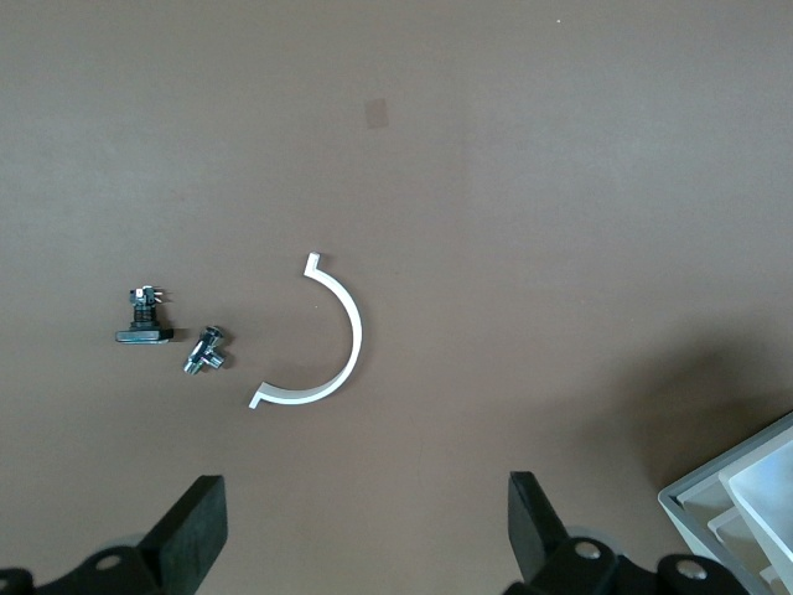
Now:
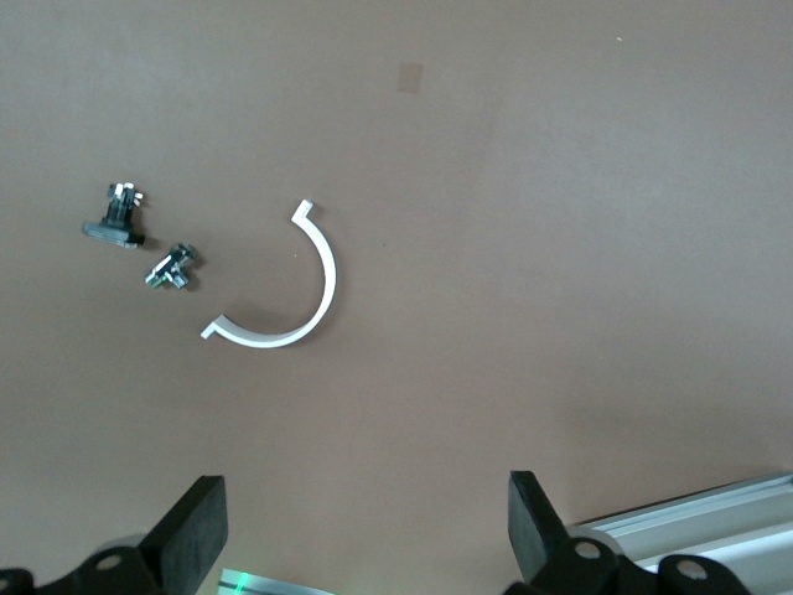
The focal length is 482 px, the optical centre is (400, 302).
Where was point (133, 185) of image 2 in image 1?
[150, 285]
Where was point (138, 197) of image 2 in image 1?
[158, 295]
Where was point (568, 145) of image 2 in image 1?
[540, 131]
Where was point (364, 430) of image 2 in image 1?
[428, 454]
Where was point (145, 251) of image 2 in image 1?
[177, 342]
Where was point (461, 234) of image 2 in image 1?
[466, 242]
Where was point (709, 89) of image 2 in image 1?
[657, 41]
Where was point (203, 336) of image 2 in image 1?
[252, 407]
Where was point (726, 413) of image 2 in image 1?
[773, 338]
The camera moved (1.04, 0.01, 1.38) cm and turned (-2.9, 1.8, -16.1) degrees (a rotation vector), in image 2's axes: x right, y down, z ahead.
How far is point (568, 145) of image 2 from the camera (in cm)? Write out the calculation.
Match in image 1: (540, 131)
Lens distortion: small
Without the rotation = (540, 131) rotated by (2.9, -1.8, 16.1) degrees = (572, 149)
Shift in x = 572 - 568 = 4 px, too small to triangulate
Depth by eye: about 50.7 cm
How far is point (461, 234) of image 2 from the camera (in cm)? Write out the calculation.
Match in image 1: (466, 242)
Lens distortion: small
Without the rotation = (466, 242) rotated by (2.9, -1.8, 16.1) degrees = (469, 236)
Shift in x = 469 - 461 = 8 px, too small to triangulate
Depth by eye: about 52.9 cm
